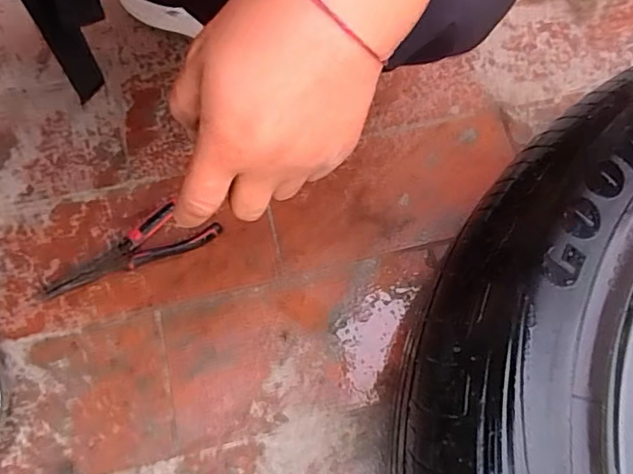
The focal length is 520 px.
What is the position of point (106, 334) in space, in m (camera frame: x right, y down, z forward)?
(-0.222, 0.103, 0.564)

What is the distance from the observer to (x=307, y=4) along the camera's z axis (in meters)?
0.215

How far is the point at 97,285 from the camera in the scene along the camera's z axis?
0.576m

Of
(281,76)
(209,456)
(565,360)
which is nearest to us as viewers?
(281,76)

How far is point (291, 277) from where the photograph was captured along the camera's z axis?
57.6 cm

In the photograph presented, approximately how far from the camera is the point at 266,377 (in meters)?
0.541

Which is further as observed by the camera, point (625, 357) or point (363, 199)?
point (363, 199)

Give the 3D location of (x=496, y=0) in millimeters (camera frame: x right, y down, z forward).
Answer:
(115, -151, 326)

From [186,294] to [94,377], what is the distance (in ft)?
0.404

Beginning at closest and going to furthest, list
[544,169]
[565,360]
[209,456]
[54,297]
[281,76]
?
1. [281,76]
2. [565,360]
3. [544,169]
4. [209,456]
5. [54,297]

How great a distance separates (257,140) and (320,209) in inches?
14.14

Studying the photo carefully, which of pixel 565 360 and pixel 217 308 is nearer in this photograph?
pixel 565 360

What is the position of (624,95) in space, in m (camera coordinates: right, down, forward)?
(0.224, -0.103, 0.368)

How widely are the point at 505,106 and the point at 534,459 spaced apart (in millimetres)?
481

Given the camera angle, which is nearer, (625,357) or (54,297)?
(625,357)

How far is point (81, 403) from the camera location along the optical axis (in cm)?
54.1

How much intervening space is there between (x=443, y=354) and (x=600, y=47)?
56.2cm

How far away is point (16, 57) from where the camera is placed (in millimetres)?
688

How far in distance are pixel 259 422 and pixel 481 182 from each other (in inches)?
14.33

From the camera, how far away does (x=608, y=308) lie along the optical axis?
31.2 cm

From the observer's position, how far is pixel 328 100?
0.244m

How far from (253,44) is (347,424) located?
40.8cm

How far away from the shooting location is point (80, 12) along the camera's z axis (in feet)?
1.300
